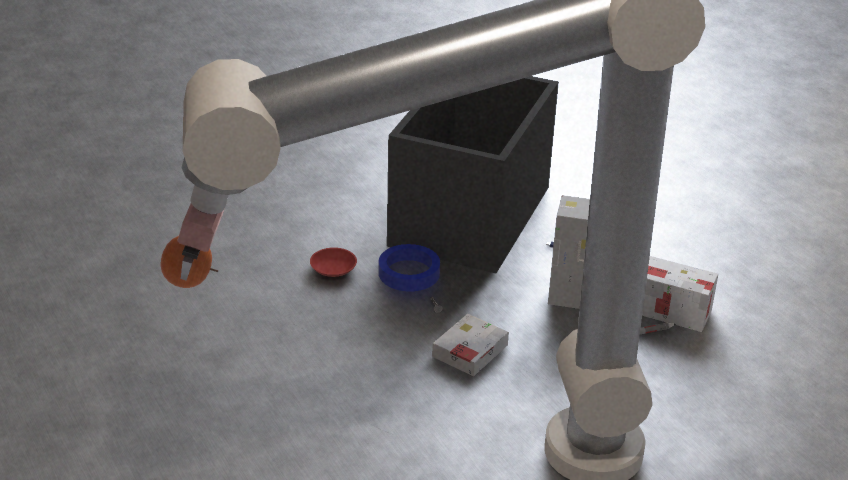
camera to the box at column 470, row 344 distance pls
2.05 m
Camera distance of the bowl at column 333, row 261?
2.26 m
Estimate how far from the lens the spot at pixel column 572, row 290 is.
2.16 m
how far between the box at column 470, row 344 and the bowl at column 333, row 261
0.33 m
